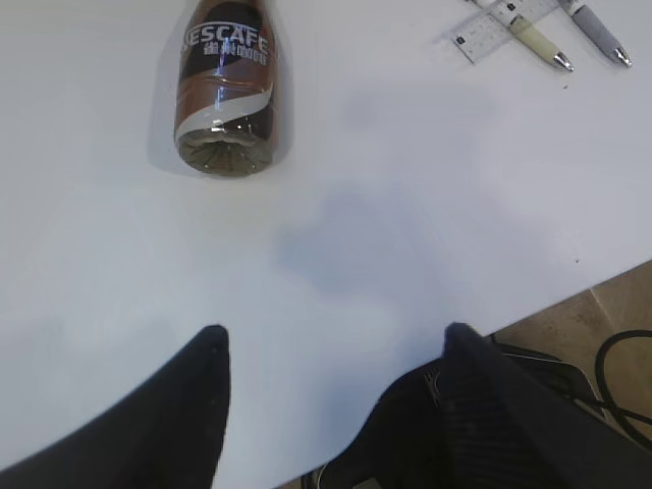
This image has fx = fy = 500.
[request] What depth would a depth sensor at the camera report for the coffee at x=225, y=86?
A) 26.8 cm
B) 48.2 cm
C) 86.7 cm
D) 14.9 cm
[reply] A
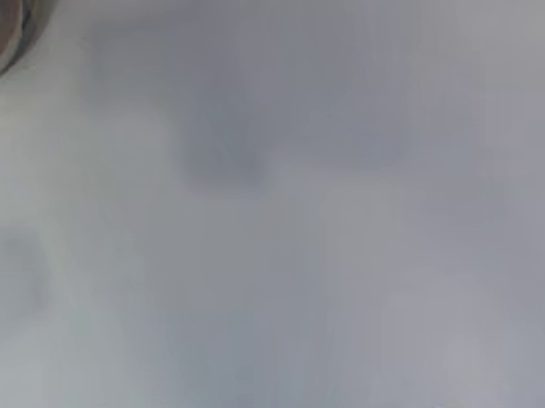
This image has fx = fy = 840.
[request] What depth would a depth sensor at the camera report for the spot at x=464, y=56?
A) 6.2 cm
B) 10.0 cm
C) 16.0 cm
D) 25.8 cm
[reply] D
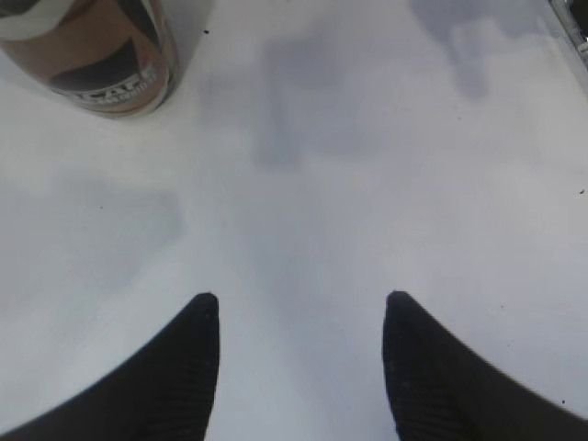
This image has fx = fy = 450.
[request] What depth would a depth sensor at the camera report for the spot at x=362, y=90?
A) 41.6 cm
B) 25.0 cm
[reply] B
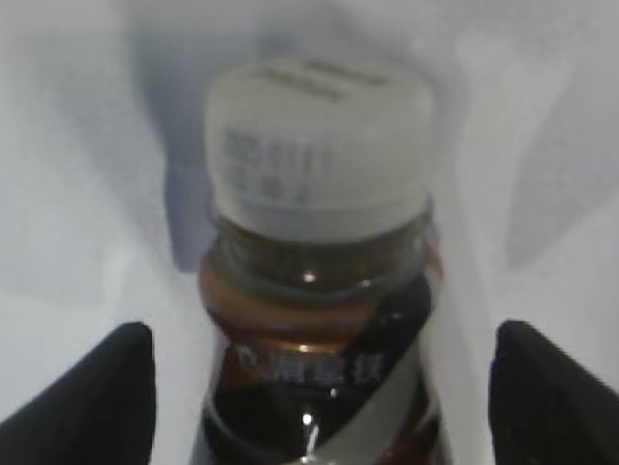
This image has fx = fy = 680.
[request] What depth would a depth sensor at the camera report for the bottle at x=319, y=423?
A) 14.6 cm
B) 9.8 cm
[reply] B
